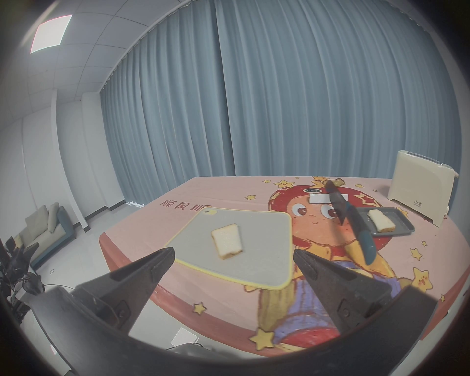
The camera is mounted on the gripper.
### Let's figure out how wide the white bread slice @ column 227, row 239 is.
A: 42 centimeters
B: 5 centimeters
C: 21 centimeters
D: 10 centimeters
B

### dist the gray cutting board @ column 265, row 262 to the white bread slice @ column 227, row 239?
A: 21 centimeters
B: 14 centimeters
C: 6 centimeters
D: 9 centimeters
D

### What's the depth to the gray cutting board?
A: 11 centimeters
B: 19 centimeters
B

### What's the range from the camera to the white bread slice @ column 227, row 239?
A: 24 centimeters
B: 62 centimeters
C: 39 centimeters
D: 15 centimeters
A

